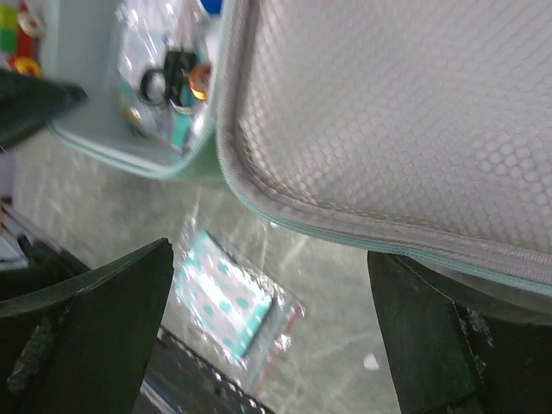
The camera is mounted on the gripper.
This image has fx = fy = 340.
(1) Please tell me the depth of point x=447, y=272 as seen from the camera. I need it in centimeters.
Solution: 17 cm
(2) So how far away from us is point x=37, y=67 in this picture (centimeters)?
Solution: 50 cm
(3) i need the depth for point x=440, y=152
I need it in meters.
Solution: 0.11 m
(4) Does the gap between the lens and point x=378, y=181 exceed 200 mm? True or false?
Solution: false
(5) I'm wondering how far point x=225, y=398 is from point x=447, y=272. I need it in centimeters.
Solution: 20 cm
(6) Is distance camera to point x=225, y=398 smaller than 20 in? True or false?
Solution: true
